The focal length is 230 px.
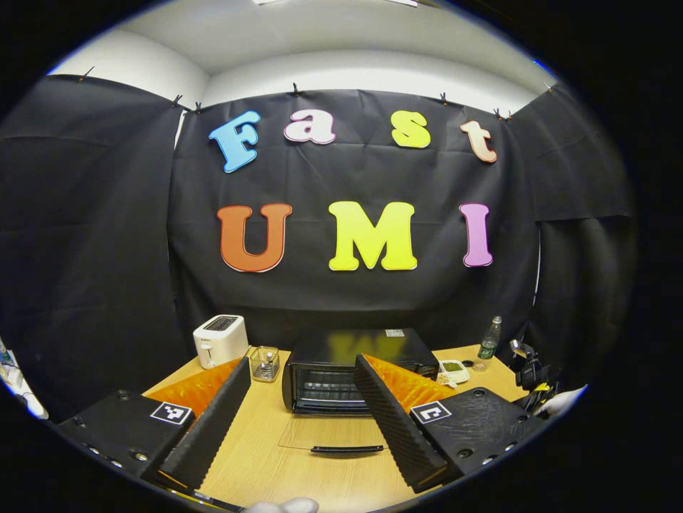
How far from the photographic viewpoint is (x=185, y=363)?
0.784 m

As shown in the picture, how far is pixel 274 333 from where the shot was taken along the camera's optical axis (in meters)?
0.829

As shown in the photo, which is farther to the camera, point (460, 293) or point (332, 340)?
point (460, 293)

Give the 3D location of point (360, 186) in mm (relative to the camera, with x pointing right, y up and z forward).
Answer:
(83, 320, 880)

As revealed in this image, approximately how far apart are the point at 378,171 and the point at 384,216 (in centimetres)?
22.6

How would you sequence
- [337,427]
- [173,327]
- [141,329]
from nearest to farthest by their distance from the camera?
[337,427]
[141,329]
[173,327]

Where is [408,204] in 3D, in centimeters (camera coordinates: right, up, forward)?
(27.4, 23.4, 87.1)

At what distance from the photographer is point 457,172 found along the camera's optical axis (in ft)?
2.836

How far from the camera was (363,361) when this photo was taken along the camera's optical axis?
134 mm

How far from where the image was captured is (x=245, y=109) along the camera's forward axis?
0.856 metres

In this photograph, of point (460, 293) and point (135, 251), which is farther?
point (460, 293)

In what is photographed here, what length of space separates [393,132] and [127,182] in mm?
1183

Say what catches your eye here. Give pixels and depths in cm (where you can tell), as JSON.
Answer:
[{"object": "white toaster", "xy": [220, 340], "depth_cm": 55.1}, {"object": "small wire holder", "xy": [263, 363]}, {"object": "handle", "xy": [348, 449]}, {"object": "black electric oven", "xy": [322, 371]}]

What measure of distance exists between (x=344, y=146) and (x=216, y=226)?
676 millimetres

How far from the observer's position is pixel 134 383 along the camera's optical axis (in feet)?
1.595

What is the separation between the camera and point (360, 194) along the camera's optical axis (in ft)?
2.883

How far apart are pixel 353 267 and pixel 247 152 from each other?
2.441 feet

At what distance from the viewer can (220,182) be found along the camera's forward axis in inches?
33.85
